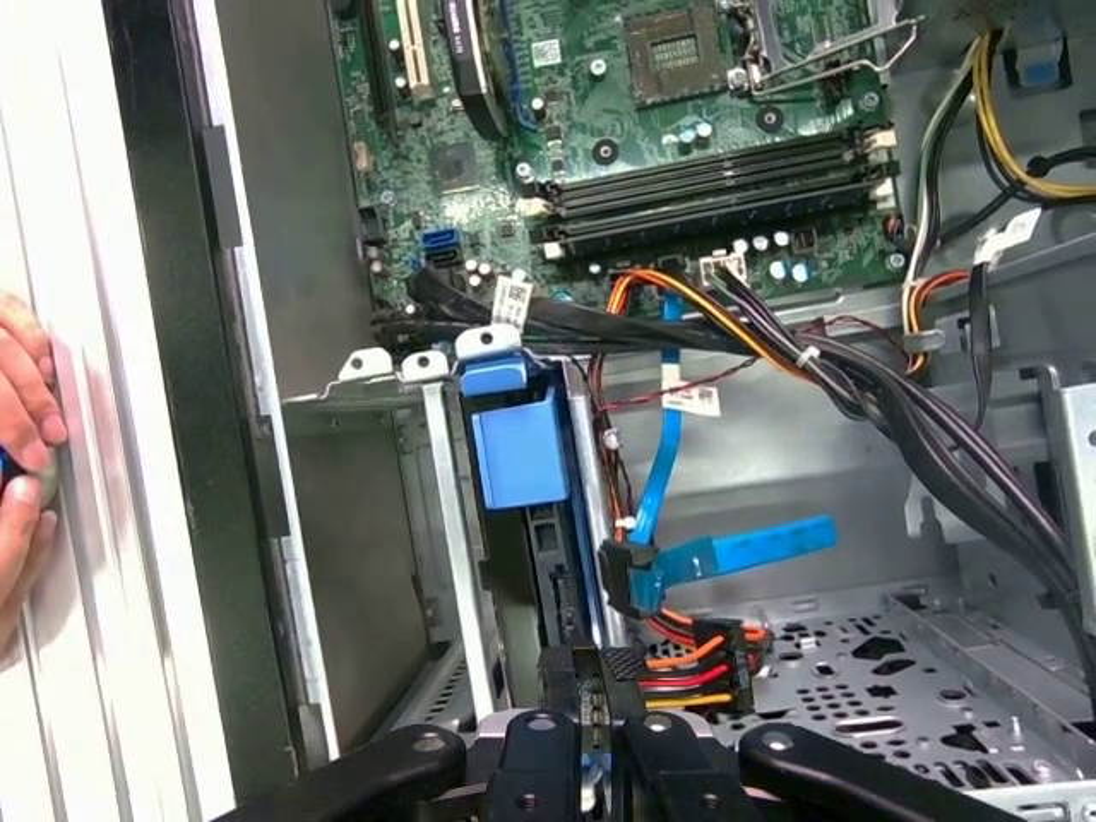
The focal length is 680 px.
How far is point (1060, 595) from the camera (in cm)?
18.8
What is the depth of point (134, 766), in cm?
36.7
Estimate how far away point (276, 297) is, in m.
0.196
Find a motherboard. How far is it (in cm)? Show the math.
Location: (565, 144)
Edges: (351, 160), (893, 132)
Size in pixels = √((893 − 351)² + (160 − 132)²) = 543 px
Actual size ≈ 24.3 cm
Distance from the camera = focal length × actual size ÷ size in pixels = 680 × 24.3 ÷ 543 = 30.4 cm
